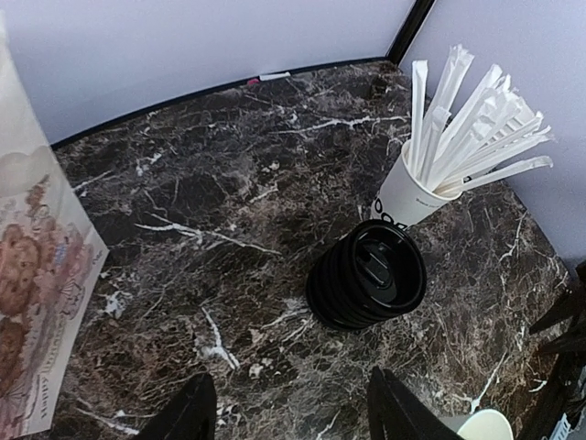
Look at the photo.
Prompt: How much approach distance remains between the fingertips and the paper bag located at (x=37, y=302)?
[A] 7.6 cm
[B] 13.3 cm
Response: A

Prompt: The gripper needs to line up with the paper bag located at (x=37, y=302); what side-to-side move does that take?
[A] right by 19.0 cm
[B] left by 19.0 cm
Response: B

